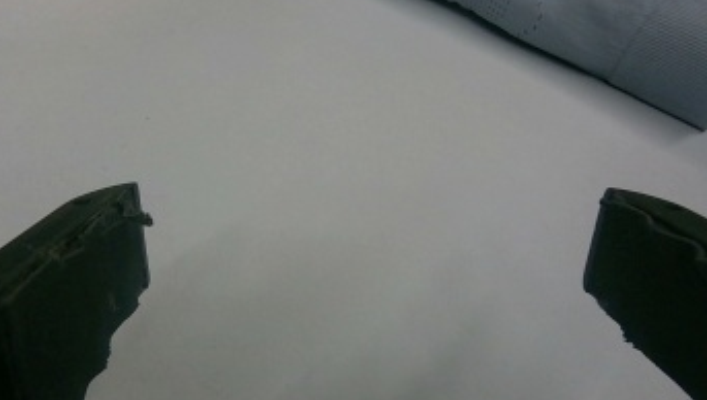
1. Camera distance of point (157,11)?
About 26.6 cm.
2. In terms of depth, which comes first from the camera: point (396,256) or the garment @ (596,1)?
Point (396,256).
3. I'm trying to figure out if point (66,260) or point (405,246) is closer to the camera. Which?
Point (66,260).
